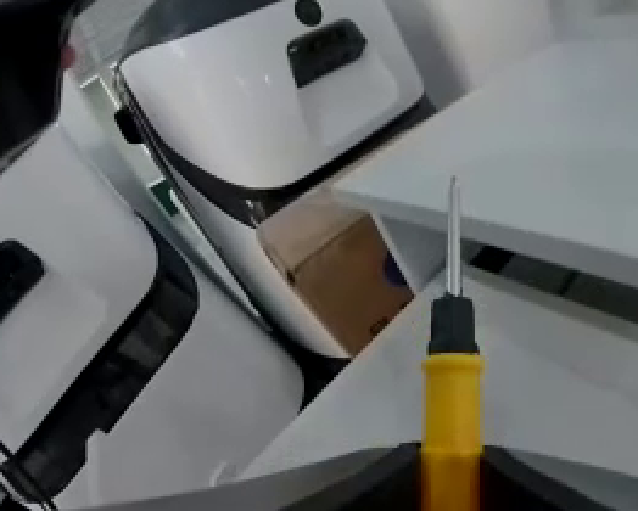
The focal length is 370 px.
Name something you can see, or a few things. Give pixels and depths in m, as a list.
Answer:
- screwdriver (446,475): 0.092 m

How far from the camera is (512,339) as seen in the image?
0.966 feet

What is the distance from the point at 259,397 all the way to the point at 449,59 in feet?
2.90

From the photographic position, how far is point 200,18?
54.6cm

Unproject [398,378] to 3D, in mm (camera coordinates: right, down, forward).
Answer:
(64, 106, 302)

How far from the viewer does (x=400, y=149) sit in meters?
0.28

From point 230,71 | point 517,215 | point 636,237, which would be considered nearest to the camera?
point 636,237

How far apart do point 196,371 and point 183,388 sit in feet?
0.12

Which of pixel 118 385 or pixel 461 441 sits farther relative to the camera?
pixel 118 385

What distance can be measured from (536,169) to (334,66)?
569 mm

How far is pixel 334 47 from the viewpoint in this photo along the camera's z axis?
61.7 cm

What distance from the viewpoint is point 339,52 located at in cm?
62.6

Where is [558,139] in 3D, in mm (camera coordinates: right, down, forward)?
(135, -71, 178)

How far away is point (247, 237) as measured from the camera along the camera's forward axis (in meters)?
0.76

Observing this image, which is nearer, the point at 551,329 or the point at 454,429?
the point at 454,429

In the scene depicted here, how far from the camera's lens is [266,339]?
78.5cm

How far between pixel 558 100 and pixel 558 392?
23.6 centimetres

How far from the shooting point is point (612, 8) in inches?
13.59
